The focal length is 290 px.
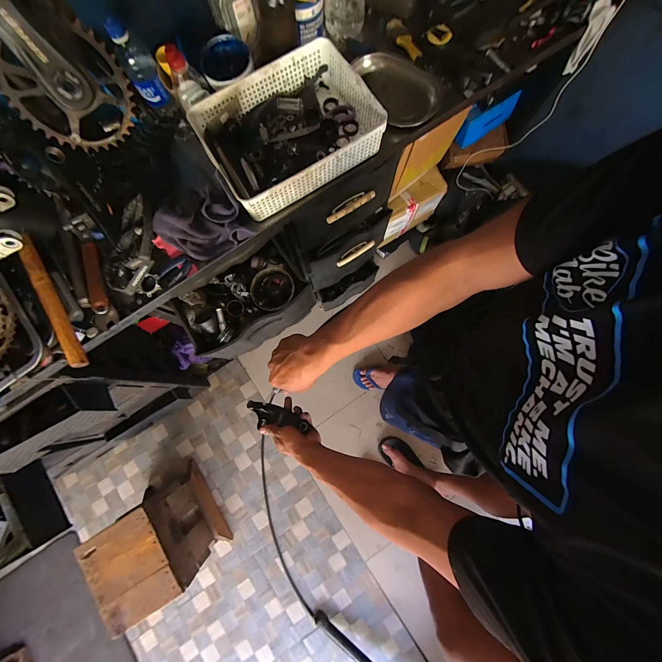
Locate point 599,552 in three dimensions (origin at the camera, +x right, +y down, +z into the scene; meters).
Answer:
(0.162, 0.134, 0.173)

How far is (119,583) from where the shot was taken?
91.6 centimetres

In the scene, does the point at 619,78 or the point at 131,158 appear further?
the point at 619,78

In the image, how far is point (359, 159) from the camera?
1.975ft

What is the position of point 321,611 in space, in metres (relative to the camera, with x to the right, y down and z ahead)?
(-0.040, 1.199, 1.230)

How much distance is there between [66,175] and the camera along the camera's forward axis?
1.687 ft

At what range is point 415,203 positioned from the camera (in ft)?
3.451

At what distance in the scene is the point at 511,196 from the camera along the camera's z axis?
1180 mm

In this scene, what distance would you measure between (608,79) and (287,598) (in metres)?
2.093

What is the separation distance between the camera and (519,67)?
0.631 metres

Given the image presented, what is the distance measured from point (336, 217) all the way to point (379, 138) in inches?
7.66

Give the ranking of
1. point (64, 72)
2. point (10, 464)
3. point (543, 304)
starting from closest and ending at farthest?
point (543, 304), point (64, 72), point (10, 464)

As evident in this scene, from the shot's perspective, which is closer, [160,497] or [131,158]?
[131,158]

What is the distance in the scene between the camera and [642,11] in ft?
2.057

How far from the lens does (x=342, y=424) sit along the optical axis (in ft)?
4.482

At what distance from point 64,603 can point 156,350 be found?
3.792 feet

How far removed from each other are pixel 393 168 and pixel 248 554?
162.4cm

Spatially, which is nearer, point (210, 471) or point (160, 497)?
point (160, 497)

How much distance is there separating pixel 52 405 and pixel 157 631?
117.6 centimetres

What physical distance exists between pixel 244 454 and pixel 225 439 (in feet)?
0.377

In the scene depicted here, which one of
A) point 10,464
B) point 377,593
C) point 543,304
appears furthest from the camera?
point 377,593

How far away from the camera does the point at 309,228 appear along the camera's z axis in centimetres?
76.3

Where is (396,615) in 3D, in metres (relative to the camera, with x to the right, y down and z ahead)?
(0.279, 1.213, 1.228)
